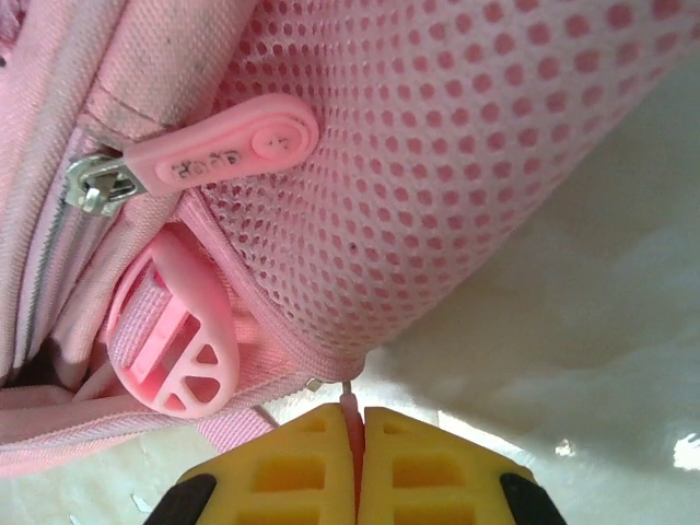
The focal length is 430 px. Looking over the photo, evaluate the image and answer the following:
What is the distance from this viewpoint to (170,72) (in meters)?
0.067

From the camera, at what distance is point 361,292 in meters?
0.073

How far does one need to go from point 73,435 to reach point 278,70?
3.84 inches

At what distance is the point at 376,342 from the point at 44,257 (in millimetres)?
69

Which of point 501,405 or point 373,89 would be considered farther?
point 501,405

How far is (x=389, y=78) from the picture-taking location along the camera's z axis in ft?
0.197

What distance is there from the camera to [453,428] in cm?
10.1

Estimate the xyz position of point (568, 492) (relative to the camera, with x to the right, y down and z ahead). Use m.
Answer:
(0.047, 0.049, 0.093)

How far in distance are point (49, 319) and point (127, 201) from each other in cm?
4.5

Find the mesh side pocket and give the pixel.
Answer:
[458,164]

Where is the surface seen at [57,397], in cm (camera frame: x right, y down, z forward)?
(-7.9, 3.5, 11.4)

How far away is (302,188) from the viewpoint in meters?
0.075

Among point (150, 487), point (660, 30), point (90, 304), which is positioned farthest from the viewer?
point (150, 487)

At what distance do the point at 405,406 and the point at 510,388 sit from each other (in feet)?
0.084

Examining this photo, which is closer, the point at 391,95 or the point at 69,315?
the point at 391,95

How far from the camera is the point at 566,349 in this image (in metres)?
0.087

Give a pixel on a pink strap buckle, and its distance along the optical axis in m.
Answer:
(179, 350), 0.093 m

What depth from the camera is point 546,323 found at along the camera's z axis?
0.286 feet

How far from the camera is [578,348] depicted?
8.6 centimetres
